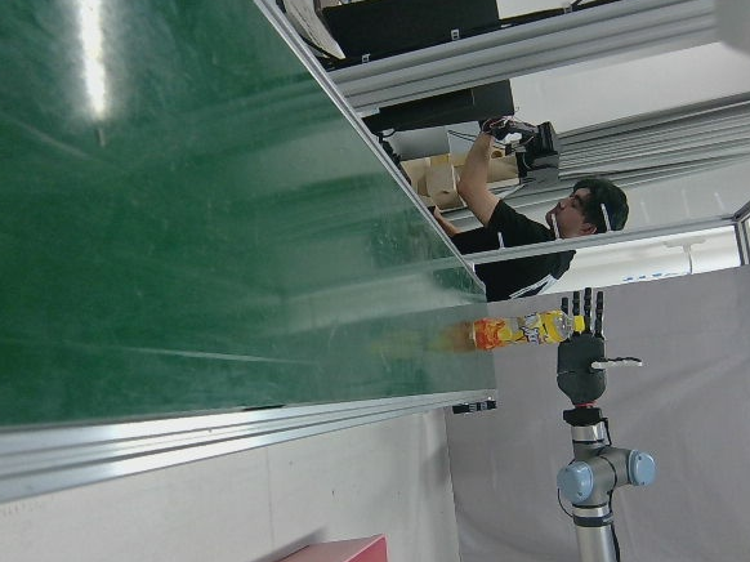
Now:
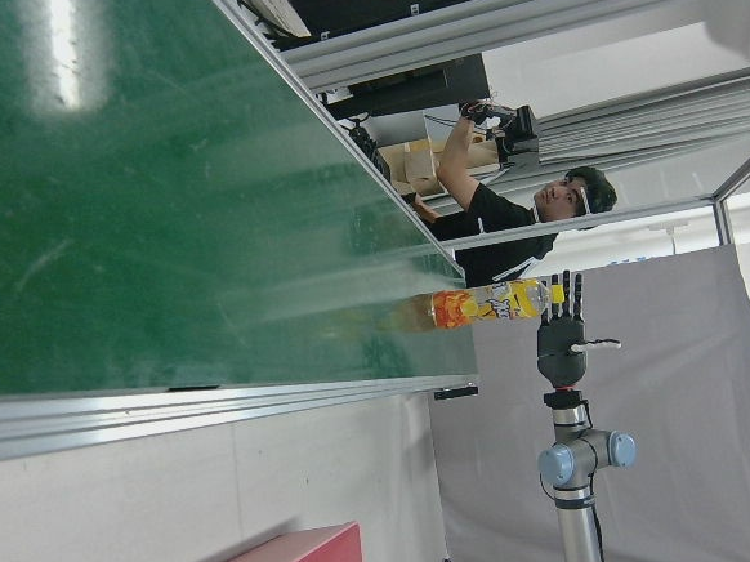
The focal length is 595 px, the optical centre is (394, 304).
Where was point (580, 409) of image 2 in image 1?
[599, 426]
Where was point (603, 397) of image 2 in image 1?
[622, 415]
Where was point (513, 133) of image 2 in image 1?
[534, 149]
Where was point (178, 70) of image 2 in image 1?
[251, 104]
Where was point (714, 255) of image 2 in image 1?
[735, 275]
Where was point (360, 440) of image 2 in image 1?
[381, 452]
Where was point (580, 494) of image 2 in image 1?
[599, 512]
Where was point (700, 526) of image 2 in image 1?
[717, 547]
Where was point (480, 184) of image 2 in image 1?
[500, 200]
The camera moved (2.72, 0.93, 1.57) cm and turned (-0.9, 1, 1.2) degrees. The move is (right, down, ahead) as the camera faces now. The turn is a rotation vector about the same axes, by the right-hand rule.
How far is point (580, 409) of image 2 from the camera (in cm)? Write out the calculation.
Match in image 1: (599, 426)
Lens distortion: small
Without the rotation = (599, 426) rotated by (0.9, -1, -1.2) degrees = (589, 411)
Shift in x = 589 - 580 = 9 px, too small to triangulate
Estimated depth ≈ 136.1 cm
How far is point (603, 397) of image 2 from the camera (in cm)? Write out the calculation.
Match in image 1: (622, 415)
Lens distortion: small
Without the rotation = (622, 415) rotated by (0.9, -1, -1.2) degrees = (612, 400)
Shift in x = 612 - 603 = 9 px, too small to triangulate
Estimated depth ≈ 170.5 cm
